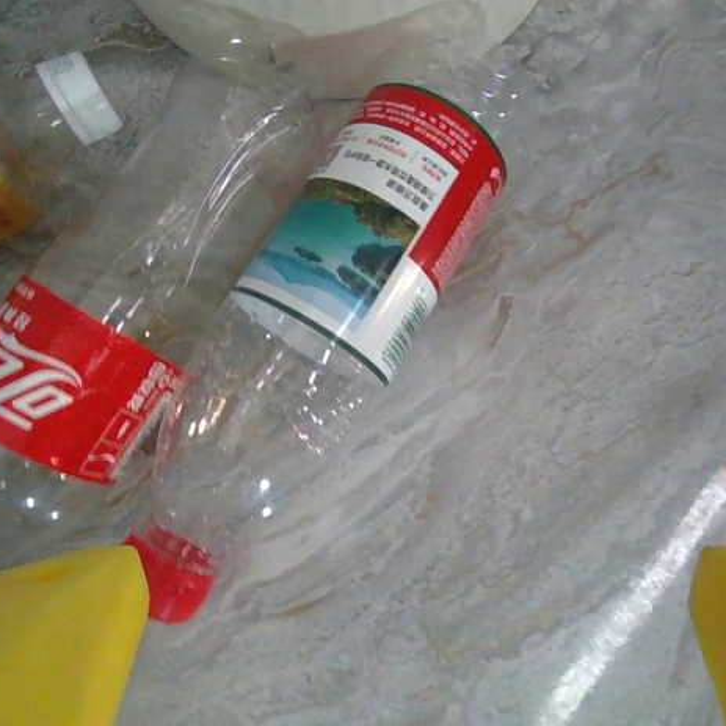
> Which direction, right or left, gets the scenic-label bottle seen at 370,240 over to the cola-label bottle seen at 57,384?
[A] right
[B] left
[B] left
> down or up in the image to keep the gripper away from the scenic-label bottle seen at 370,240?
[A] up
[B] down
[B] down
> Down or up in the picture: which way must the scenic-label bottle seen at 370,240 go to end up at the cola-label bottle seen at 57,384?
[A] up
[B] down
[B] down
